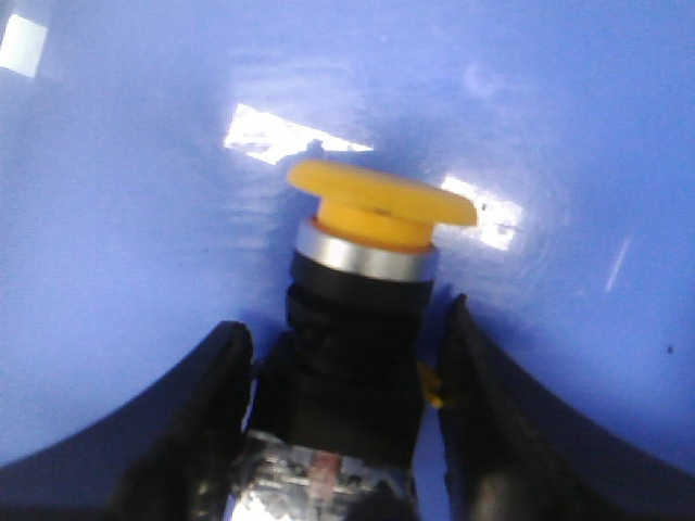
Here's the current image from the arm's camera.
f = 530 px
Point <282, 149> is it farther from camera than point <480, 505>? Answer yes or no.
yes
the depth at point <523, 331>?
around 13.0cm
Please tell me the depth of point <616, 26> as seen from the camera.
around 12.3cm
